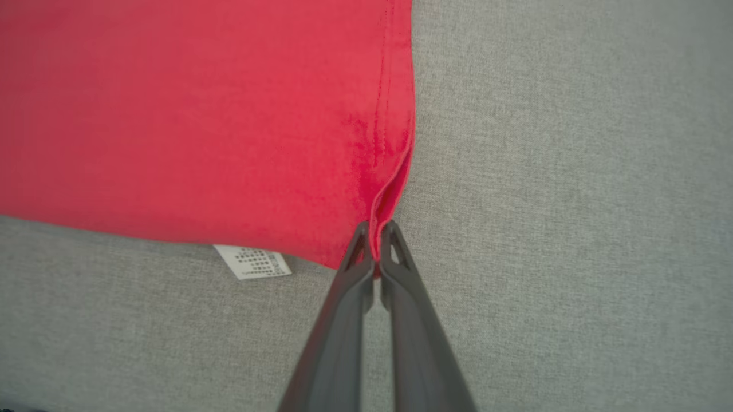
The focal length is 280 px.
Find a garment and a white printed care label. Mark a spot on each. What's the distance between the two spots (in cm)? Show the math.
Garment: pixel (207, 118), depth ≈ 15.0 cm
White printed care label: pixel (253, 264), depth ≈ 13.7 cm
Gap across the image ≈ 8.1 cm
Depth gap = 15.0 - 13.7 = 1.3 cm
Distance = √(gap across the image² + depth gap²) = √(8.1² + 1.3²) = 8.2 cm
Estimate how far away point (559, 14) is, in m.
0.199
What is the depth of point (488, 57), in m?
0.182
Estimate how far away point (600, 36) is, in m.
0.197
